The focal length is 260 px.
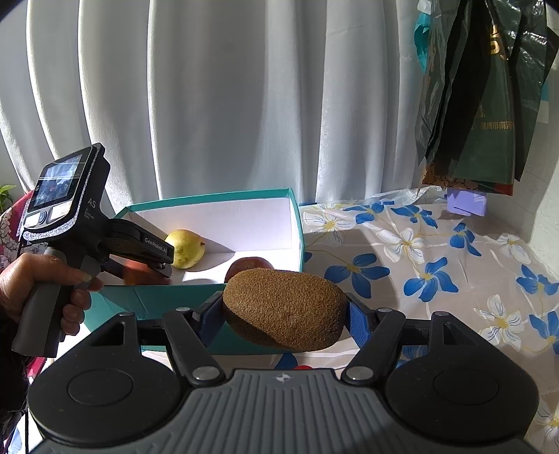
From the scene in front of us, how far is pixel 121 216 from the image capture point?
1.231 ft

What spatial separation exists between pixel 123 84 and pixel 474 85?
59.5cm

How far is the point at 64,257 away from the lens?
151 millimetres

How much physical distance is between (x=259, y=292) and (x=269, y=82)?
0.45m

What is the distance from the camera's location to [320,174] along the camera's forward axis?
55.4 cm

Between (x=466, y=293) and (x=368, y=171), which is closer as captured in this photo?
(x=466, y=293)

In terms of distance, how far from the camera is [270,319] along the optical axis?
0.11 meters

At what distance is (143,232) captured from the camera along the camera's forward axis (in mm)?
213

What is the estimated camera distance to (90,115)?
372 mm

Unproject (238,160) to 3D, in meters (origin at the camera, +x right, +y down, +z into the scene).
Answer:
(-0.092, -0.154, 0.518)

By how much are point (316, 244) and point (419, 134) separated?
270 mm

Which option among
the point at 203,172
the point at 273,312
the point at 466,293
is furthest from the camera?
the point at 203,172

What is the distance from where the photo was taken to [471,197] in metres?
0.35

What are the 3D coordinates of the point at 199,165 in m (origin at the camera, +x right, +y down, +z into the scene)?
(-0.169, -0.142, 0.499)

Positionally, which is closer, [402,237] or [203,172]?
[402,237]

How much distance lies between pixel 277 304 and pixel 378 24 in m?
0.54

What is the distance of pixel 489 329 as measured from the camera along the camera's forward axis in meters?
0.24

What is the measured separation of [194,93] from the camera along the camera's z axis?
16.38 inches

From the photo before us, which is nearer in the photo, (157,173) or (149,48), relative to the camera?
(149,48)

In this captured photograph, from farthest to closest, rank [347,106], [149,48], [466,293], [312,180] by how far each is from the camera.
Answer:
1. [312,180]
2. [347,106]
3. [149,48]
4. [466,293]

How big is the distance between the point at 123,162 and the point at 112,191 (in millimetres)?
77

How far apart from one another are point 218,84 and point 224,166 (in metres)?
0.17

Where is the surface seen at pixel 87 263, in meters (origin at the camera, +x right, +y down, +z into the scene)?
(-0.171, 0.025, 0.181)
